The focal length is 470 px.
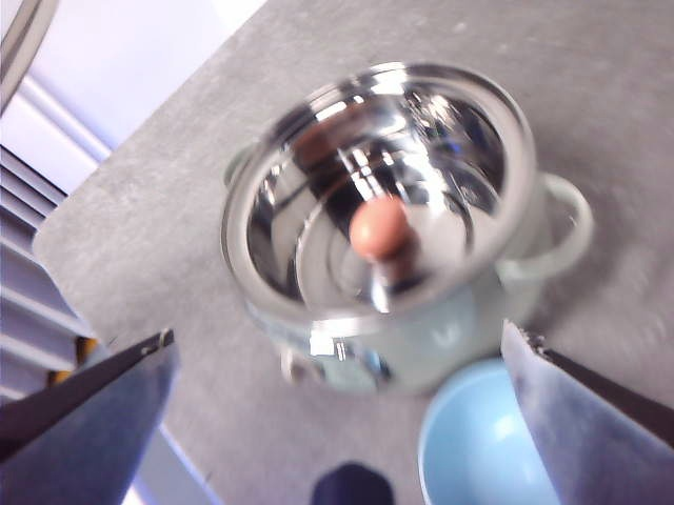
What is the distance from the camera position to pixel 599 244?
0.396 m

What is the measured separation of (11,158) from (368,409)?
1285 millimetres

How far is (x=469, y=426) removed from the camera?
339mm

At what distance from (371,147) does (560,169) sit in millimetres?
179

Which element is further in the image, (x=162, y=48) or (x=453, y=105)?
(x=162, y=48)

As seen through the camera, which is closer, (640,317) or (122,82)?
(640,317)

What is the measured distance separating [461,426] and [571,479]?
249 mm

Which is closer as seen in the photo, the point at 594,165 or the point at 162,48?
the point at 594,165

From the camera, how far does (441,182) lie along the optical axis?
0.428 metres

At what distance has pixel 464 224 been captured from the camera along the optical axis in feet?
1.412

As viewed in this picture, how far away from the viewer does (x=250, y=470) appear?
40.8 cm

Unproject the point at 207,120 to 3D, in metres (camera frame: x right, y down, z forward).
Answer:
(-0.211, -0.201, 0.733)

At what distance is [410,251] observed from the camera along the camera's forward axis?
0.447 m

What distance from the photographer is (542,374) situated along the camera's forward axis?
0.363 feet

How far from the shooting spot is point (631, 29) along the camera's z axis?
0.504 metres

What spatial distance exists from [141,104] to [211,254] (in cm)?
99.9

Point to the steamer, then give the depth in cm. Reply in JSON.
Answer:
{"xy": [390, 225], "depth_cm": 38.1}

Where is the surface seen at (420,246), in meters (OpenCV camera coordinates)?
(0.071, -0.004, 0.445)
